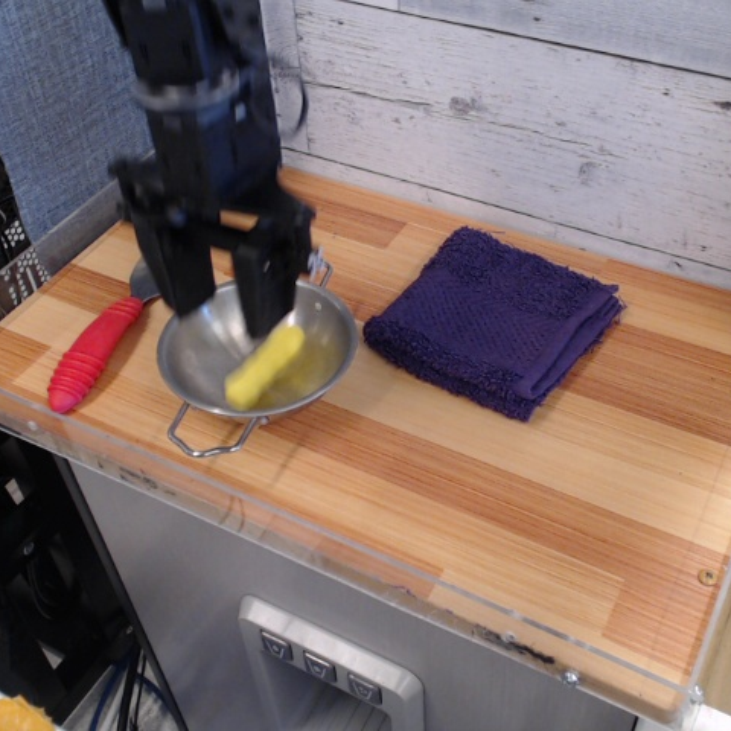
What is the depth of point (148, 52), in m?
0.332
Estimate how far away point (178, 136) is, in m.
0.351
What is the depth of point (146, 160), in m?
0.397
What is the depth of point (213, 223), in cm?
38.8
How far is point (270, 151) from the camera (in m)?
0.383
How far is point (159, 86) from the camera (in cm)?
34.0
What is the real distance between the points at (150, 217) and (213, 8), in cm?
9.5
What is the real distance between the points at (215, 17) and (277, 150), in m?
0.067
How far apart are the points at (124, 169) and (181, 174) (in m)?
0.043
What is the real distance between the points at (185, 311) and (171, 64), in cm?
12.0
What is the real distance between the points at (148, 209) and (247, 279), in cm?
5.8
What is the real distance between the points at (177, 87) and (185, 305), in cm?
10.9
